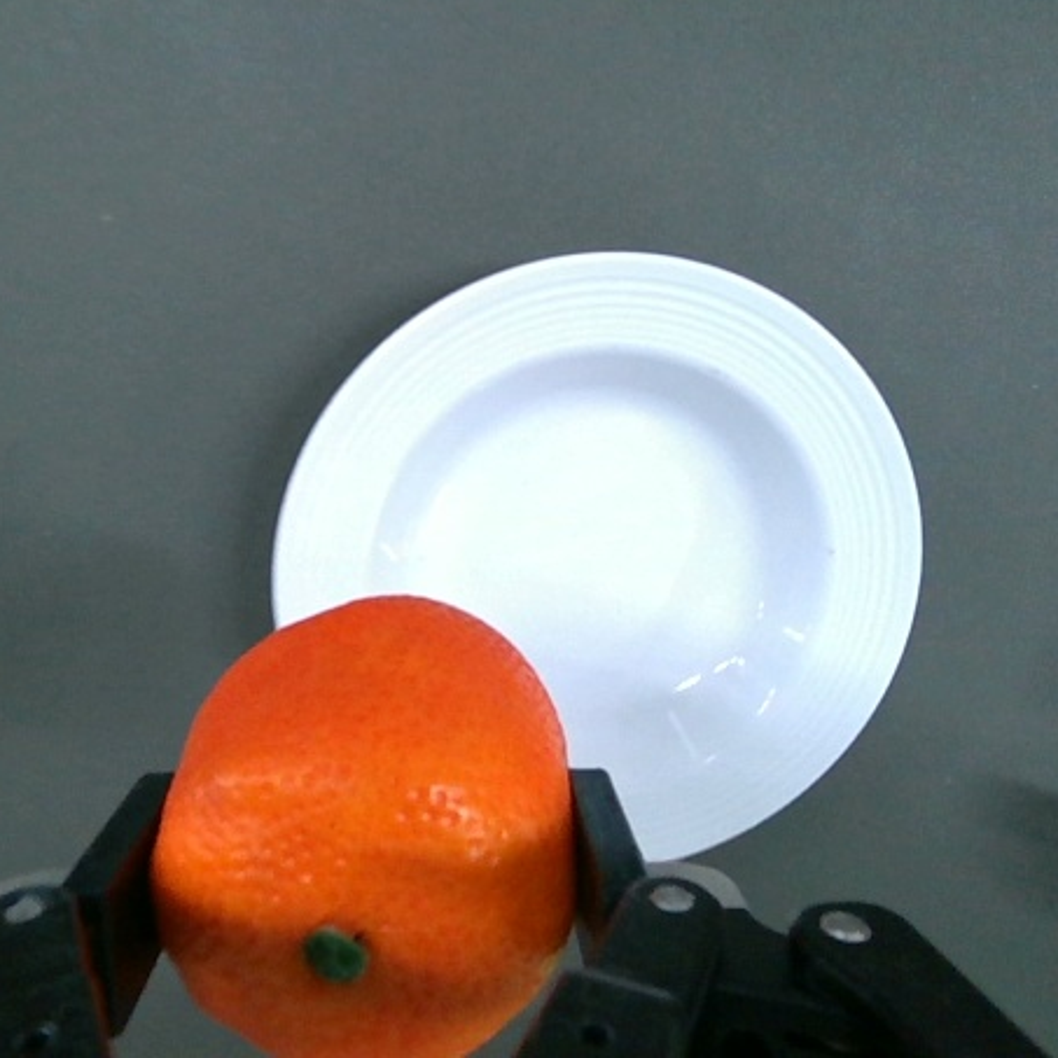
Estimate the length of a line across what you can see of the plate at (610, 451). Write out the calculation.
Actual size ~ 21.4 cm
Edge pixels: (367, 358), (887, 685)
Size in pixels = sqrt((887 - 367)**2 + (685 - 358)**2) = 614 px
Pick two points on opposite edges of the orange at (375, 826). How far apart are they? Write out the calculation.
Actual size ~ 5.9 cm
Edge pixels: (159, 826), (571, 826)
Size in pixels = 571 - 159 = 412 px
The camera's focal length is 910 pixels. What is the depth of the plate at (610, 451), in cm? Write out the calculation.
Distance from the camera = focal length * actual size / size in pixels = 910 * 21.4 / 614 = 31.7 cm
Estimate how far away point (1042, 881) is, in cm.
38.2
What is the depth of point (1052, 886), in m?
0.383
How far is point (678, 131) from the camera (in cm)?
30.4
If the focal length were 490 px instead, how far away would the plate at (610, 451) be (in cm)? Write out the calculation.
Distance from the camera = focal length * actual size / size in pixels = 490 * 21.4 / 614 = 17.1 cm
